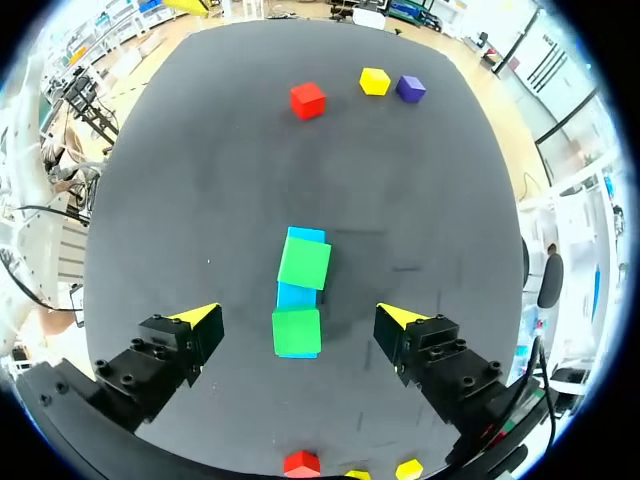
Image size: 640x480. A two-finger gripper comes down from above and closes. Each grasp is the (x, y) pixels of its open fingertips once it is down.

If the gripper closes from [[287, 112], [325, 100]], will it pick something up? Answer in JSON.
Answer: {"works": true}

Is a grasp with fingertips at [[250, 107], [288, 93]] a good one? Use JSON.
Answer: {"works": false, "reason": "misses"}

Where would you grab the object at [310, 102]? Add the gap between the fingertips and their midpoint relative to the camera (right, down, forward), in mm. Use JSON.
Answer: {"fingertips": [[285, 121], [329, 95]], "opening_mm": 74, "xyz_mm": [3, -150, 220]}

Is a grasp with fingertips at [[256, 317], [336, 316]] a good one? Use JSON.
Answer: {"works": true}

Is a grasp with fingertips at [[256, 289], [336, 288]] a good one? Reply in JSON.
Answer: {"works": false, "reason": "blocked"}

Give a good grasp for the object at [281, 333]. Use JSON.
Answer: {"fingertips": [[263, 323], [330, 321]]}

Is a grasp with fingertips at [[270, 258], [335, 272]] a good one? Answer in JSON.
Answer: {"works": true}

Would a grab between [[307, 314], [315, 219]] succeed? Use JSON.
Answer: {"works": false, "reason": "blocked"}

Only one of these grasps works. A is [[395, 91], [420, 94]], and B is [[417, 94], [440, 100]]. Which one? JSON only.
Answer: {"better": "A", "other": "finger_hits_object"}

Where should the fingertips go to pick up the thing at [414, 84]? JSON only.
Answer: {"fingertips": [[396, 78], [423, 110]]}

